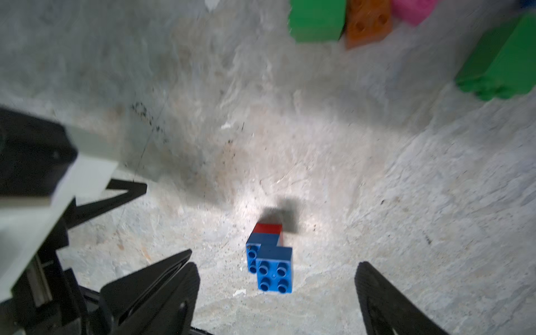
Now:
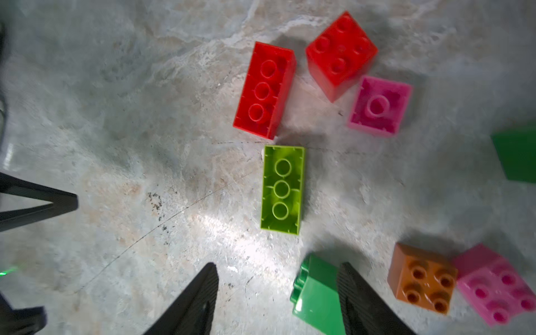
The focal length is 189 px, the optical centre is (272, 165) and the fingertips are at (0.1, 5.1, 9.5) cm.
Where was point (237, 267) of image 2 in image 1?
[229, 122]
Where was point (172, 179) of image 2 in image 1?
[145, 80]
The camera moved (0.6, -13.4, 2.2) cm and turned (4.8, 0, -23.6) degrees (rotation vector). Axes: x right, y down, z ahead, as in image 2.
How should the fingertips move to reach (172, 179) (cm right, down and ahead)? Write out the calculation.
Same point in image 1: (145, 80)
Lens distortion: small
Corrected for the turn = (145, 80) rotated by (-4.8, 0, 23.6) degrees = (190, 57)
Disparity in y = 57 - 179 = -122 px
Pixels from centre = 57 - 165 = -108 px
Depth = (focal length × move down - pixels from centre × move ahead) / disparity = (189 × (-13.4) - (-108) × 2.2) / (-122) = (-2532.6 - (-237.6)) / (-122) = -2295 / (-122) = 18.8 cm
Right of the camera = (x - centre x) × depth / focal length = (172 - 272) × 18.8 / 189 = -9.9 cm
Down from the camera = (y - centre y) × depth / focal length = (179 - 165) × 18.8 / 189 = 1.4 cm
From the fingertips = (right, down, depth) - fingertips = (-9.9, 1.4, 18.8) - (0.1, 5.1, 9.5) = (-10.0, -3.7, 9.3) cm
Between the fingers? no
